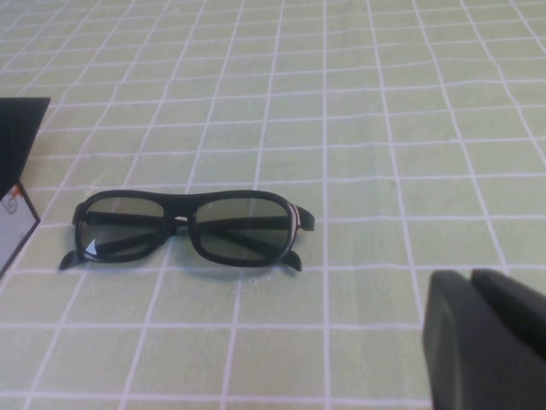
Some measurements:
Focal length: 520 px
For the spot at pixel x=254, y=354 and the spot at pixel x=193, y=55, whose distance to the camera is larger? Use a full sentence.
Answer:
Ranking the spot at pixel x=254, y=354 and the spot at pixel x=193, y=55 by depth, the farther comes out as the spot at pixel x=193, y=55.
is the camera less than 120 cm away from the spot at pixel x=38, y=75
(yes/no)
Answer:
yes
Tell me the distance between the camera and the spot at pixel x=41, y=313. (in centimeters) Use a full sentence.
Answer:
The depth of the spot at pixel x=41, y=313 is 30 cm.
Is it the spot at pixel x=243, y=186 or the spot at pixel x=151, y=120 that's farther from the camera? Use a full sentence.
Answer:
Of the pair the spot at pixel x=243, y=186 and the spot at pixel x=151, y=120, the one farther out is the spot at pixel x=151, y=120.
